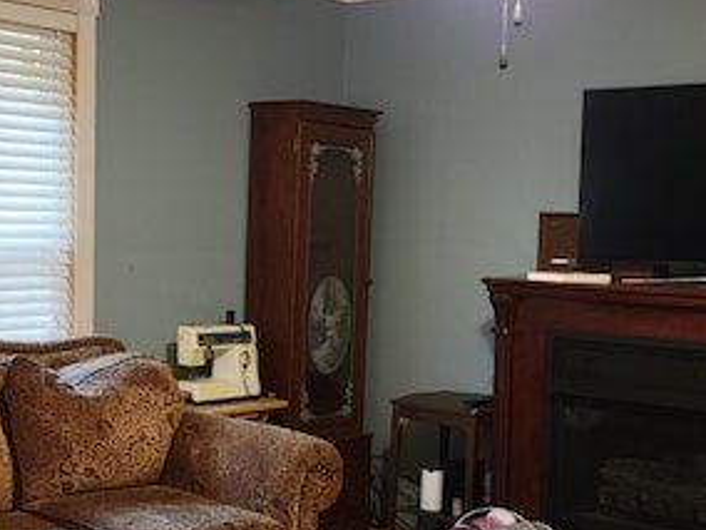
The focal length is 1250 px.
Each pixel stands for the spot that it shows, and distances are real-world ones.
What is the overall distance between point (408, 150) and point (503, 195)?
514 millimetres

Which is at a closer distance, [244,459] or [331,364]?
[244,459]

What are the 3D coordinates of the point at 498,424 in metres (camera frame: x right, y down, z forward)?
(0.52, 0.58, 4.50)

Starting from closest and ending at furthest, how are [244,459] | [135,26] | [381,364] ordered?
[244,459], [135,26], [381,364]

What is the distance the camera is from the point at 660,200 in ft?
14.3

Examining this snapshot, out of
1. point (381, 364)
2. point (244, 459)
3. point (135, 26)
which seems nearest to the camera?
point (244, 459)

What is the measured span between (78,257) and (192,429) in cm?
84

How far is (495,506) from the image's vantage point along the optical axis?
450 cm

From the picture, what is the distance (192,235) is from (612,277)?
63.6 inches

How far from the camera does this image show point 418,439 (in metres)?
5.32

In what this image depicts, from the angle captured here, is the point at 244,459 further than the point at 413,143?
No

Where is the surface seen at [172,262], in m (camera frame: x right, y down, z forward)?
(-0.69, -0.01, 4.77)

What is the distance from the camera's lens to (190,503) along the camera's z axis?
12.1 ft

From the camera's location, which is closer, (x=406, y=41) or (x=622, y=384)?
(x=622, y=384)

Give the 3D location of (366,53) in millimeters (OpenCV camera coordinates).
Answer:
(56, -915, 5486)

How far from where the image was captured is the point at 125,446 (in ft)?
12.5

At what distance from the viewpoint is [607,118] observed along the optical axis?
4.47 meters

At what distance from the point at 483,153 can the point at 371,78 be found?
667mm

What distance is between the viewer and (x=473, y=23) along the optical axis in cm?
515

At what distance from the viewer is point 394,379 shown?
5.44 metres

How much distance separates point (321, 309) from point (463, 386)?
27.4 inches

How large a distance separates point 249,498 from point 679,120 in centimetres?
195

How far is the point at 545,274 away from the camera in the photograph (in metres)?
4.38
